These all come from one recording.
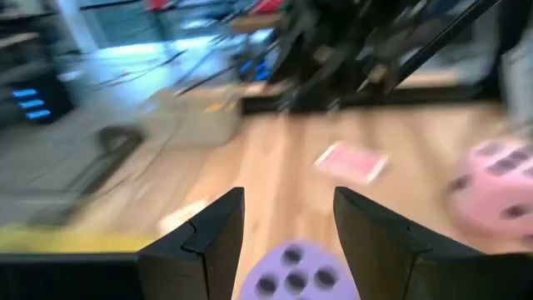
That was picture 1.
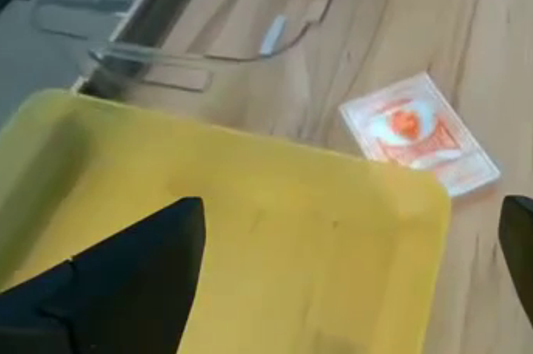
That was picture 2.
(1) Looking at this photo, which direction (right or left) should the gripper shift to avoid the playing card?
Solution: left
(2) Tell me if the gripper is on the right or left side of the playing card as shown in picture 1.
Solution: left
